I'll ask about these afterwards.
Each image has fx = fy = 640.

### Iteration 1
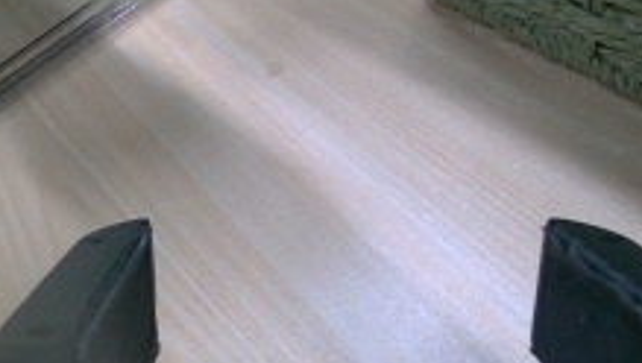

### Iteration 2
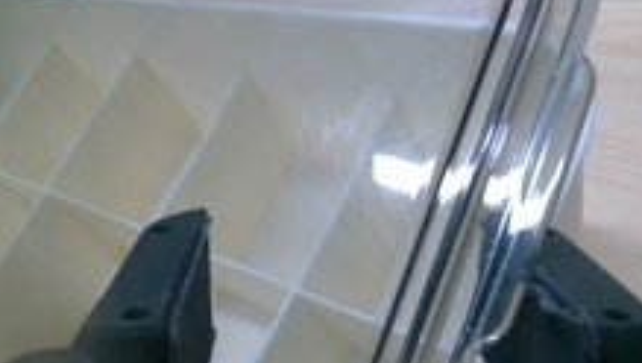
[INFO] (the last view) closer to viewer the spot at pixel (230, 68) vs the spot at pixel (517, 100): The spot at pixel (517, 100).
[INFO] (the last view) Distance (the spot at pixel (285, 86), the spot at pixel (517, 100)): 12.5cm.
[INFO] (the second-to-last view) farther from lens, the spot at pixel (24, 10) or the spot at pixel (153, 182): The spot at pixel (24, 10).
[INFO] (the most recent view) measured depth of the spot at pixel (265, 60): 20.2cm.
